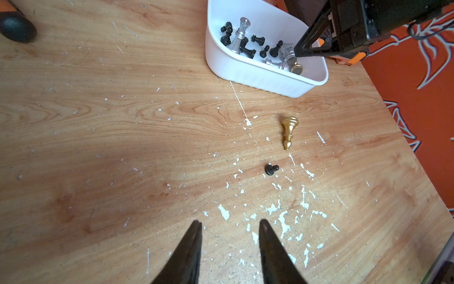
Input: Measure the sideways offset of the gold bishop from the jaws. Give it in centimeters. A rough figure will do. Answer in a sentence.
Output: Compared with the fingertips, the gold bishop sits off to the side by 11 cm right.
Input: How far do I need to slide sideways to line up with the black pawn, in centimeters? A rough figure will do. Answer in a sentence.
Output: For the fingers to line up with the black pawn, the hand should shift 7 cm right.
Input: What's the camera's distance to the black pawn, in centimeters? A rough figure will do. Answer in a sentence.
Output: The depth of the black pawn is 25 cm.
